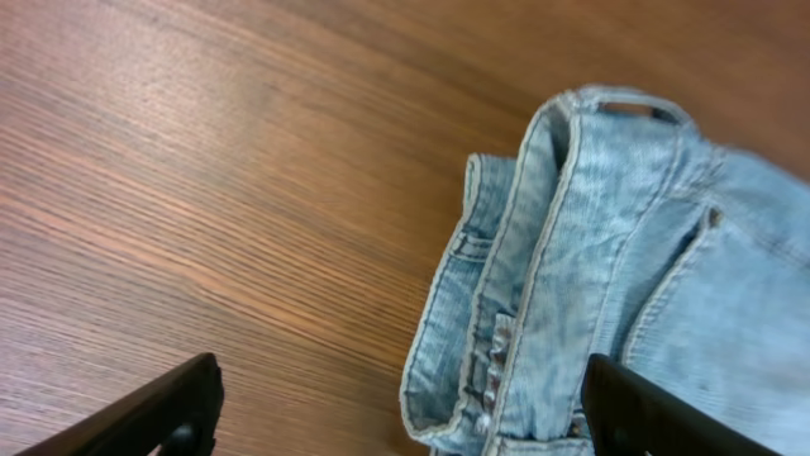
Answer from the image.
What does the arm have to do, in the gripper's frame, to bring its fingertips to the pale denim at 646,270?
13.1 cm to the right, 4.6 cm down and 11.9 cm forward.
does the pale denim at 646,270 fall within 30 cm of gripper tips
Yes.
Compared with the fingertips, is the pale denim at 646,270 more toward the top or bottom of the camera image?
Top.
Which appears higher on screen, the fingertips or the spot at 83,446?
The fingertips.
